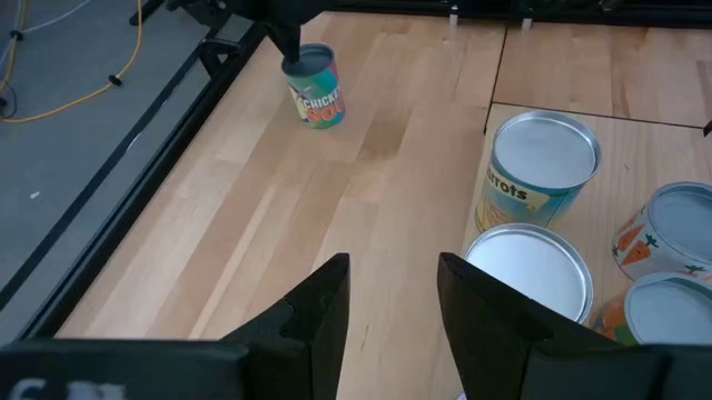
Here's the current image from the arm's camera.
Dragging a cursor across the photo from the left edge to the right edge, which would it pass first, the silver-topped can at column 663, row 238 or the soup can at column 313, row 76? the soup can
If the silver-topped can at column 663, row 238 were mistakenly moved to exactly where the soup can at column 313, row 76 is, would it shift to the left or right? left
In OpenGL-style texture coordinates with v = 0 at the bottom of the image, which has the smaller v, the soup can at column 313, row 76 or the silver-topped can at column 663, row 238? the silver-topped can
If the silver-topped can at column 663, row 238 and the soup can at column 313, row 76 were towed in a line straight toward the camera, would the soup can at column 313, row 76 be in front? no
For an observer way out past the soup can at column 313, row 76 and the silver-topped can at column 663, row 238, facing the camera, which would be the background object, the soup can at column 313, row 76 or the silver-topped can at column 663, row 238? the silver-topped can
